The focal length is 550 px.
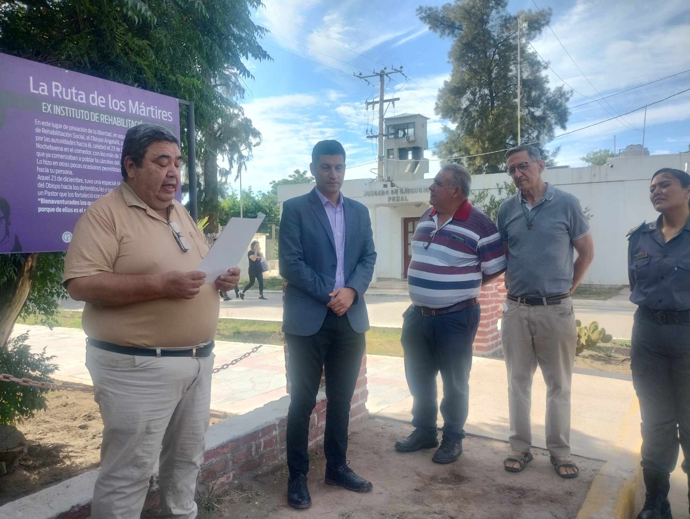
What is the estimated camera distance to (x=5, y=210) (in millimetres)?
2896

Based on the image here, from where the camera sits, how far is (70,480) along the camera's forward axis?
2.59 m

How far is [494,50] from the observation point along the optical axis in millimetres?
32062

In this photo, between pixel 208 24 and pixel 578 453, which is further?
pixel 208 24

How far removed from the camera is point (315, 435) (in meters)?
3.88

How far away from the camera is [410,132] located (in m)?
27.1

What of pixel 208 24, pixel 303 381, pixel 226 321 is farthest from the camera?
pixel 226 321

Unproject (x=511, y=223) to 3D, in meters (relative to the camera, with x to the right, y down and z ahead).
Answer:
(1.17, -0.25, 3.82)

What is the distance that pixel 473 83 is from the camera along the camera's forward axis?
105ft

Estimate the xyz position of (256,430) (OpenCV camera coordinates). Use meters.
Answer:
(-0.55, 1.06, 3.39)

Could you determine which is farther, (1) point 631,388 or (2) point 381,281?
(2) point 381,281

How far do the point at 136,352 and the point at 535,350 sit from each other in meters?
2.67

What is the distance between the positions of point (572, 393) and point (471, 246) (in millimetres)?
2628

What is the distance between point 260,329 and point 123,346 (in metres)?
8.41

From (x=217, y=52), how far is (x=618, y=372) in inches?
227

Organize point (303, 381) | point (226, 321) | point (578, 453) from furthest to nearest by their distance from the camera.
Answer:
point (226, 321)
point (578, 453)
point (303, 381)

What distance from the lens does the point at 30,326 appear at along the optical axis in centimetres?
1204

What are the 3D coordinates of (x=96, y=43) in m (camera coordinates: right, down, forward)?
(-1.83, -1.59, 4.02)

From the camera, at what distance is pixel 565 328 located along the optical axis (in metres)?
3.62

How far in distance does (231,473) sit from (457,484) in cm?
140

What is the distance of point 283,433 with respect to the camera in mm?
3633

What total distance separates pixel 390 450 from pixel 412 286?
3.94 ft

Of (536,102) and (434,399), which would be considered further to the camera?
(536,102)
